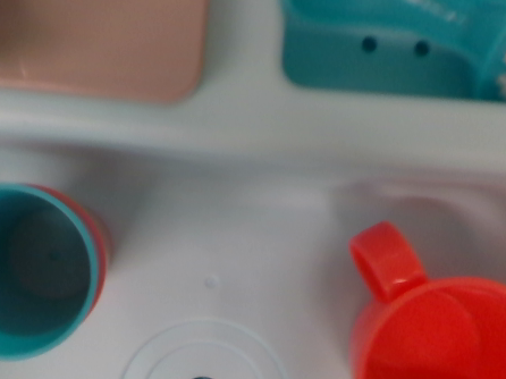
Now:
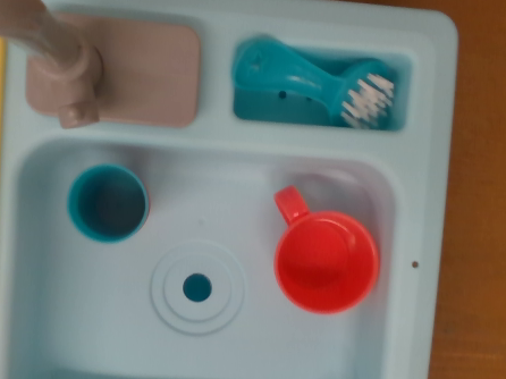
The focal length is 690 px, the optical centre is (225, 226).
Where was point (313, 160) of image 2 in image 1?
[440, 172]
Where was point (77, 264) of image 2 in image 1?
out of view
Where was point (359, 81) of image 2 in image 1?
out of view
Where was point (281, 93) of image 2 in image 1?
[365, 42]
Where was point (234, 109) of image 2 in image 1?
[283, 63]
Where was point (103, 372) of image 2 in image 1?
out of view
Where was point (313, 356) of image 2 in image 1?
out of view
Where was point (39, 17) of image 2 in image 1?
out of view
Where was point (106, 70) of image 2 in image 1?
out of view
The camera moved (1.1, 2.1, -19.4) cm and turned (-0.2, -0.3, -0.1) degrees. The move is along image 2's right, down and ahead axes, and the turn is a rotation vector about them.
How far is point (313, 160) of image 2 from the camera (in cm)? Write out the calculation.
Match in image 1: (440, 172)
Lens distortion: small
Corrected for the turn = (440, 172) rotated by (0.2, 0.3, 0.1) degrees = (444, 170)
Shift in x = 444 − 313 = 131 px
Pixels from centre = 444 − 225 = 219 px
Depth = (focal length × move right − pixels from centre × move ahead) ÷ shift = (690 × 1.1 − 219 × (-19.4)) ÷ 131 = (759 − (-4248.6)) ÷ 131 = 5007.6 ÷ 131 = 38.2 cm
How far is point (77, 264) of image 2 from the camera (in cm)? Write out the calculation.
Match in image 1: out of view, so can't triangulate
Depth by eye ≈ 42.6 cm
